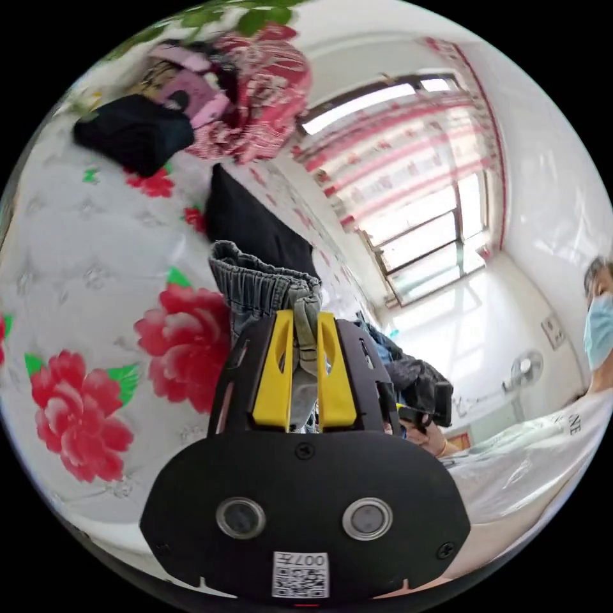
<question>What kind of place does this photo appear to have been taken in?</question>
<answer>It appears to be a bright room with white walls and a curtained window, such as a bedroom.</answer>
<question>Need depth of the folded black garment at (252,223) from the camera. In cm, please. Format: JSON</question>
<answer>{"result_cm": 37}</answer>
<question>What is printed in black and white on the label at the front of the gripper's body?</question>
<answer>The label has a square QR-style code with a few characters beside it.</answer>
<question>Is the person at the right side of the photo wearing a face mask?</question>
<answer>Yes, the person is wearing a light blue face mask.</answer>
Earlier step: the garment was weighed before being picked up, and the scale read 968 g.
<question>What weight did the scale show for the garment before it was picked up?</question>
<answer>The scale showed 968 g.</answer>
